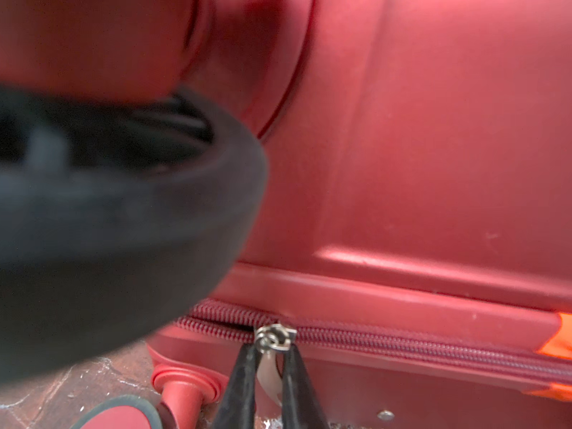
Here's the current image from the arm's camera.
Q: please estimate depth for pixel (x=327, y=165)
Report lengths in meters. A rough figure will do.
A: 0.06 m
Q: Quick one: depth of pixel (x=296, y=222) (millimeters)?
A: 71 mm
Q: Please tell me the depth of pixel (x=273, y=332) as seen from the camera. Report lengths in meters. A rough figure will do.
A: 0.09 m
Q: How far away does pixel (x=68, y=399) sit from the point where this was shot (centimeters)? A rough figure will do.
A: 15 cm
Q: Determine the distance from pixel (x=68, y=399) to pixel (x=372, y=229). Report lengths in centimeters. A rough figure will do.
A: 23 cm
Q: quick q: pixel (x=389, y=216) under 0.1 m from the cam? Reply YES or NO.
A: YES
